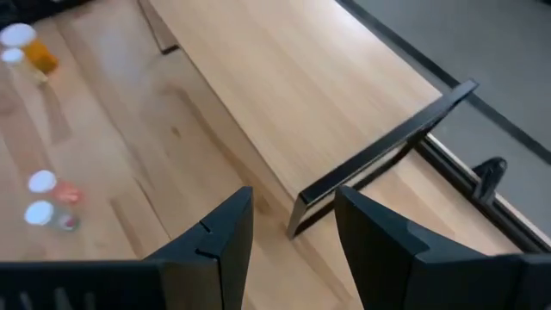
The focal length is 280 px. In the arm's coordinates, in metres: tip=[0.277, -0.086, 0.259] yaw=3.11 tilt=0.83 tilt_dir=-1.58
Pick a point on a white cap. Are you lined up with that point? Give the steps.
White cap: pixel (39, 213)
Where the gripper would land if lowered vertically: (287, 265)
Error right in the picture ≈ -0.279 m
Error up in the picture ≈ 0.046 m
Picture right, in the arm's axes = (cos(yaw), sin(yaw)) = (cos(3.11), sin(3.11)) = (-1.000, 0.032)
Picture up, in the arm's axes = (-sin(yaw), cos(yaw)) = (-0.032, -1.000)
Move = error right × picture right + error up × picture up = -0.279 × (-1.000, 0.032) + 0.046 × (-0.032, -1.000) = (0.278, -0.055) m
New position = tip + move = (0.277, -0.086) + (0.278, -0.055) = (0.555, -0.141) m
Distance to move = √(0.278² + (-0.055)²) = 0.283 m
Lined up (within 0.02 m)? 0.283 ≥ 0.02, so no
